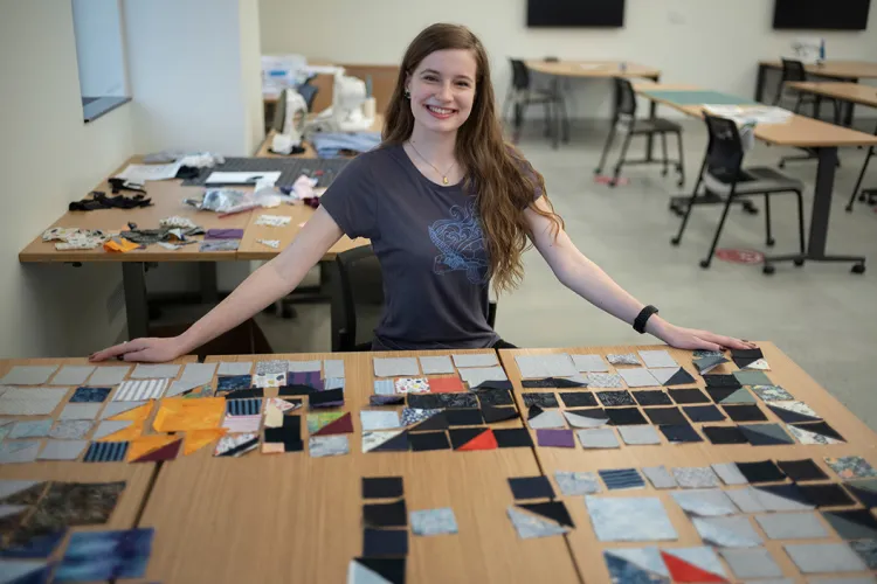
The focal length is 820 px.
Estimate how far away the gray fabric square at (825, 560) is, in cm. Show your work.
Edges: (784, 548), (866, 569)
Physical span ≈ 12.2 cm
Span in the image = sqrt((866 - 784)^2 + (569 - 548)^2) = 85 px
Depth = focal length * physical span / span in the image = 820 * 12.2 / 85 = 117.7 cm
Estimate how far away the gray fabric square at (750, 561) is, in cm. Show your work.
Edges: (719, 550), (782, 574)
Physical span ≈ 9.6 cm
Span in the image = sqrt((782 - 719)^2 + (574 - 550)^2) = 67 px
Depth = focal length * physical span / span in the image = 820 * 9.6 / 67 = 117.5 cm
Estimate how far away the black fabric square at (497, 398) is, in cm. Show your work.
Edges: (477, 397), (512, 397)
Physical span ≈ 6.8 cm
Span in the image = 512 - 477 = 35 px
Depth = focal length * physical span / span in the image = 820 * 6.8 / 35 = 159.3 cm
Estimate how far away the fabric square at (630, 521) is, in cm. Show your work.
Edges: (589, 518), (669, 518)
Physical span ≈ 12.2 cm
Span in the image = 669 - 589 = 80 px
Depth = focal length * physical span / span in the image = 820 * 12.2 / 80 = 125.0 cm
